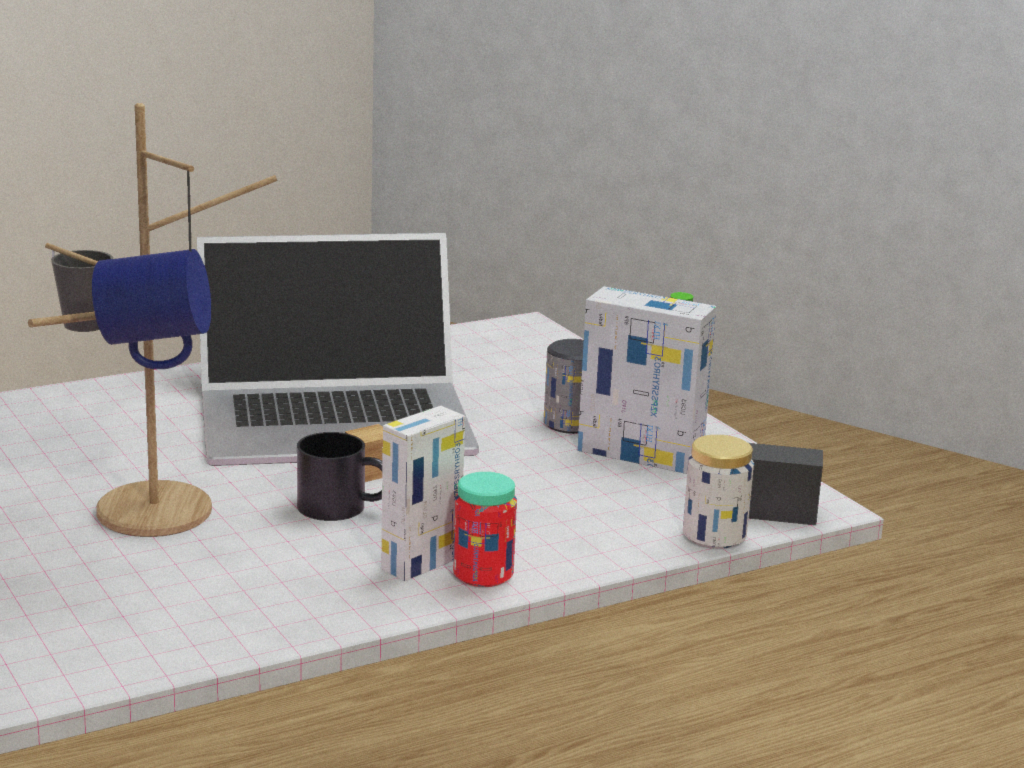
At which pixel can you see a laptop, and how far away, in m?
(322, 339), 2.473 m

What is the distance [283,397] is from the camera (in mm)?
2423

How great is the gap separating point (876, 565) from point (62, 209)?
2.172 metres

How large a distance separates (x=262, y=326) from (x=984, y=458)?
9.080ft

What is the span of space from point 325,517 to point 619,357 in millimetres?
429

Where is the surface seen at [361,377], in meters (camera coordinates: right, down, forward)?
(-0.208, -0.009, 2.478)

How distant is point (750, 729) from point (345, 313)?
1.406 metres

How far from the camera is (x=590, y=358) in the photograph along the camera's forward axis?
2.273 m

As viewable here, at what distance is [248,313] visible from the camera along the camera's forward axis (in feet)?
8.064

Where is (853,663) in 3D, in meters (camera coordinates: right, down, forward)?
(0.702, 0.575, 3.695)

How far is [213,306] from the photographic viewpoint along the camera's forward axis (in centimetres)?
245.0

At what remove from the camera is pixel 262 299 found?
2463 mm

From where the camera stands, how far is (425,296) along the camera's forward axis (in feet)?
8.218

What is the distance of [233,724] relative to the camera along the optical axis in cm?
339.0

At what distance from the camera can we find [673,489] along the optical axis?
222.5 centimetres

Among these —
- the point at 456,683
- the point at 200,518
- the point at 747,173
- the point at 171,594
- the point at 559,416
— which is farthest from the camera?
the point at 747,173

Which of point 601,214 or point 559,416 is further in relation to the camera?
point 601,214
